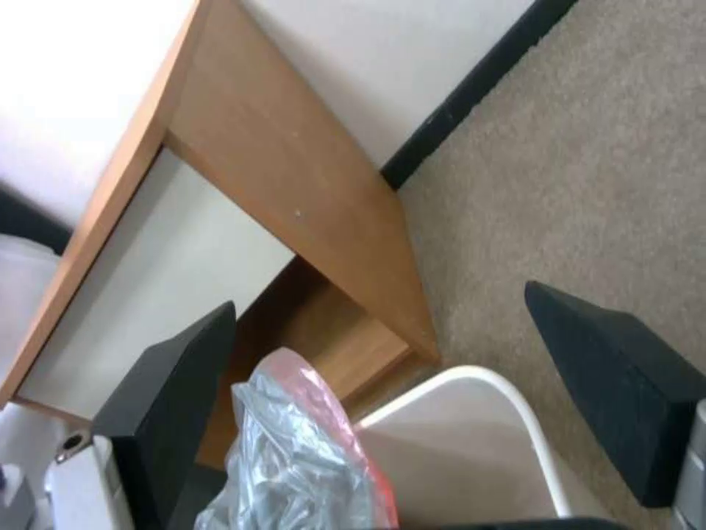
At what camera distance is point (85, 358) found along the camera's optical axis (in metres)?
0.413

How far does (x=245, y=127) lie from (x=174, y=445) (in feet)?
1.114

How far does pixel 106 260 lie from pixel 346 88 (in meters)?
0.428

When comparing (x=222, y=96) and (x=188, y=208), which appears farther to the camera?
(x=222, y=96)

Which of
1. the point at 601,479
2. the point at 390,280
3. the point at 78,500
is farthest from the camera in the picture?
the point at 390,280

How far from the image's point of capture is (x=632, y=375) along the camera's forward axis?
0.078 metres

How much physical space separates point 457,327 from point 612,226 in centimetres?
22.1

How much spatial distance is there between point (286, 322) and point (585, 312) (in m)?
0.666

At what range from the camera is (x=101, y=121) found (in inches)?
23.47

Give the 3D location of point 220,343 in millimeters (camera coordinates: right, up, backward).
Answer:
(-42, -19, -112)

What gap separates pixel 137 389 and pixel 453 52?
2.145 feet

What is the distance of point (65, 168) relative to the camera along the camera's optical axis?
630 mm

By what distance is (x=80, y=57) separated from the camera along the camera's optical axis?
1.781 feet

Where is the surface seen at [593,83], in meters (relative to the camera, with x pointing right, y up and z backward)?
(0.355, 0.197, -0.526)

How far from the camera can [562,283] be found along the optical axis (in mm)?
458

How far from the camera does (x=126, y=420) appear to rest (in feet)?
0.243

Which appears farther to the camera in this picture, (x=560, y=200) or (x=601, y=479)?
(x=560, y=200)

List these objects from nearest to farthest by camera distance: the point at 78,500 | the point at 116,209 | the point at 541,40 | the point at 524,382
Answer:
the point at 78,500
the point at 116,209
the point at 524,382
the point at 541,40

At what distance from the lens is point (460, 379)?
0.701 ft

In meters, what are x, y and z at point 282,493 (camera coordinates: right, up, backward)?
(-0.050, -0.123, -0.250)

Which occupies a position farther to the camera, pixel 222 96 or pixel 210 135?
pixel 222 96

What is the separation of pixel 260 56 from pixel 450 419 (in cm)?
43.9

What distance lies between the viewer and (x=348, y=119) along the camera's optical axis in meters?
0.662
